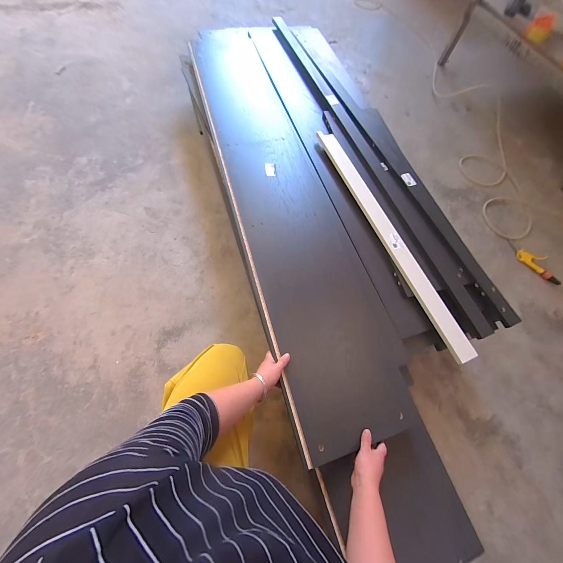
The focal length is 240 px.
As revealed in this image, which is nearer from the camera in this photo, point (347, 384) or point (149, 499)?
point (149, 499)

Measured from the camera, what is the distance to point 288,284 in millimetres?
730

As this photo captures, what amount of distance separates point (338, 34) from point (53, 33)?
1.598 meters

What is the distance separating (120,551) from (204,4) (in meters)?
2.398

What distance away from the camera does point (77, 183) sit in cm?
101.1

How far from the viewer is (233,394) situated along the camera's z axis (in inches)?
19.16

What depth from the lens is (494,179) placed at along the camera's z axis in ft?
3.883

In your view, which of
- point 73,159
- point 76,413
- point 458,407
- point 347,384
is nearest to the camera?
point 347,384

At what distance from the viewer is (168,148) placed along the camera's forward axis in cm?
113.1

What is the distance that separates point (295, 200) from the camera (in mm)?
845

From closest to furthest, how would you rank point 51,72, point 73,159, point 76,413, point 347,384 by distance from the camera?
1. point 347,384
2. point 76,413
3. point 73,159
4. point 51,72

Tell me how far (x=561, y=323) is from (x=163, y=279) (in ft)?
5.302

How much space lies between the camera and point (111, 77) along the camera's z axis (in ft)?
4.110

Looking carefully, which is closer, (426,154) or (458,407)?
(458,407)

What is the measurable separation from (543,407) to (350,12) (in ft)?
7.835

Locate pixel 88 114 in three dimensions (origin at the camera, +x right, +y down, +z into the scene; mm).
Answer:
(-905, -785, 1138)

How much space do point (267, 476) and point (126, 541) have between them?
182 millimetres

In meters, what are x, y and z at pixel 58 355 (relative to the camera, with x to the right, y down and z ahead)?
(-0.733, 0.244, 0.798)

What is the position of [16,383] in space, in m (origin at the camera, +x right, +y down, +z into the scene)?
(-0.835, 0.320, 0.764)

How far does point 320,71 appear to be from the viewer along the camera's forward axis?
1.075 meters

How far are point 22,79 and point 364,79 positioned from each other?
175.4 centimetres

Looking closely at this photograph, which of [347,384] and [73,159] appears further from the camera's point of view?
[73,159]

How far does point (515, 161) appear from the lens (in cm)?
129.5
